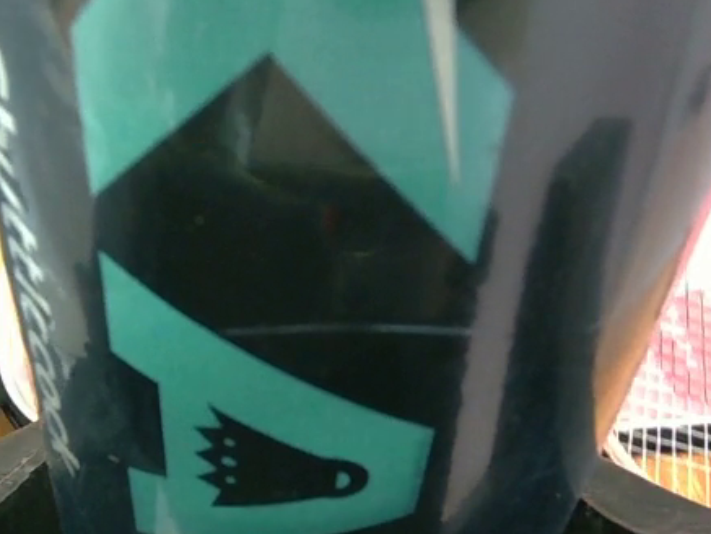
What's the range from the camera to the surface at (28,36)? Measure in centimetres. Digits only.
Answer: 4.7
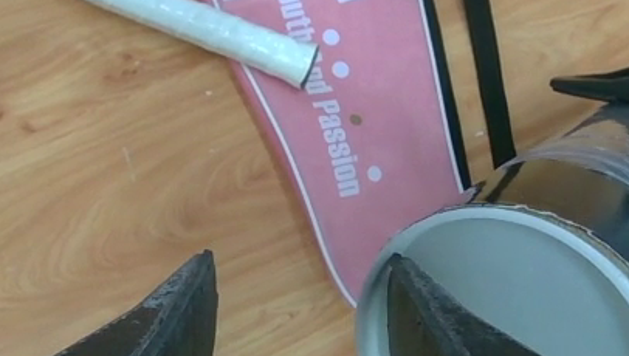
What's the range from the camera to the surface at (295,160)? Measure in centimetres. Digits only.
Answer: 43.2
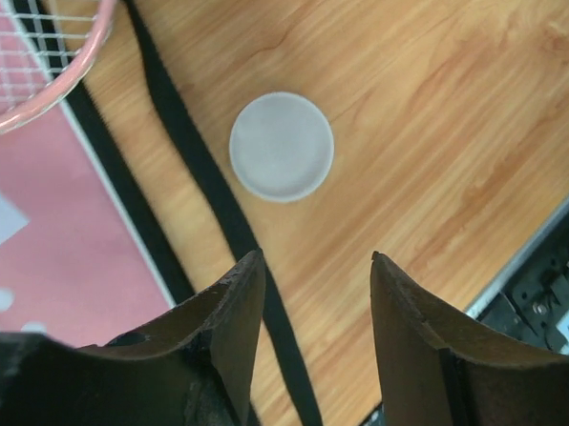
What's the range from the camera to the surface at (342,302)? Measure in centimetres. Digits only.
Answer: 29.0
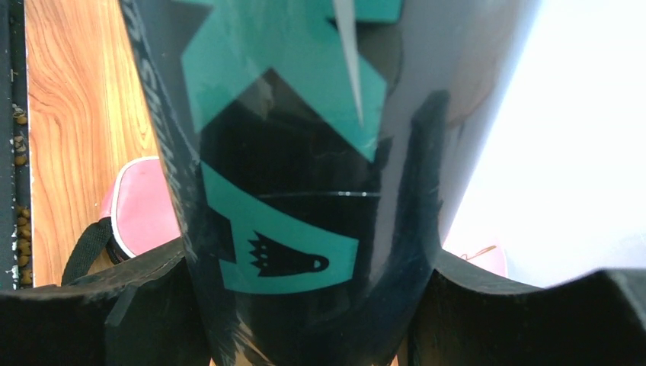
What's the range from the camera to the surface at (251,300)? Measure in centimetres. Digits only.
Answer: 6.7
